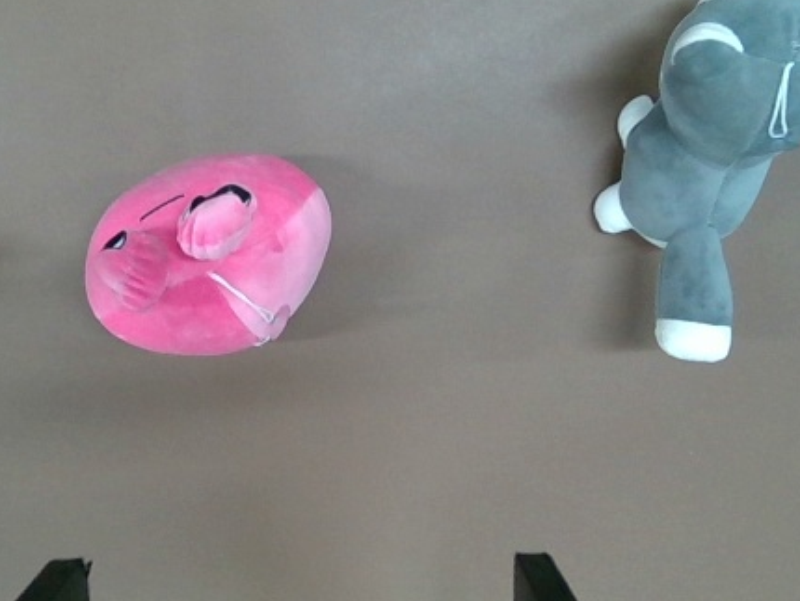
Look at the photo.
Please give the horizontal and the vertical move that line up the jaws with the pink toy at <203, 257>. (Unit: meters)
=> left 0.076, up 0.057
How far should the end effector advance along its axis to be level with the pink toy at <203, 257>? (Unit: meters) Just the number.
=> 0.284
